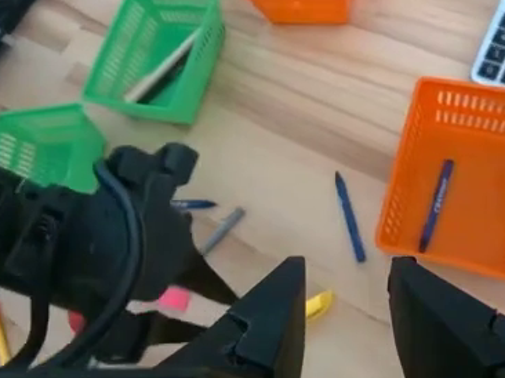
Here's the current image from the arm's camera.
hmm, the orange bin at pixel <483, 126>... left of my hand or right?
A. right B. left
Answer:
A
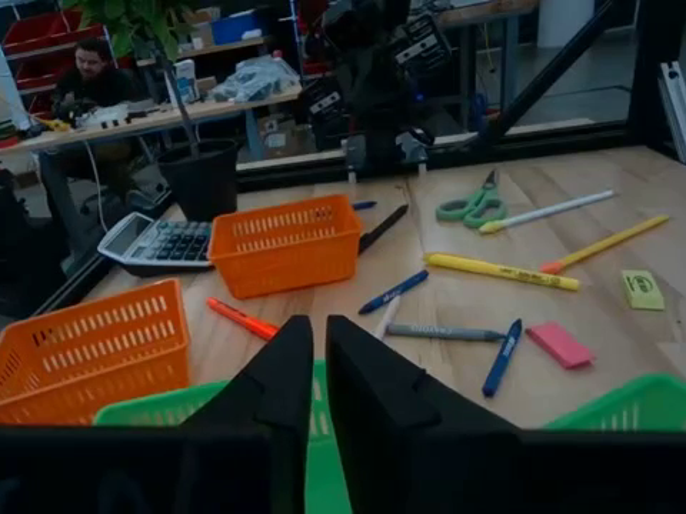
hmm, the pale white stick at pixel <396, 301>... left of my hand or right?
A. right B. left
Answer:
A
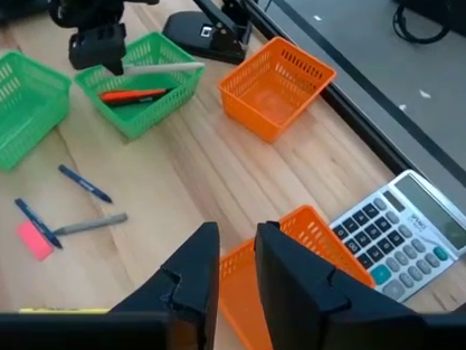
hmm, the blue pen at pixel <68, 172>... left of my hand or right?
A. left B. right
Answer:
A
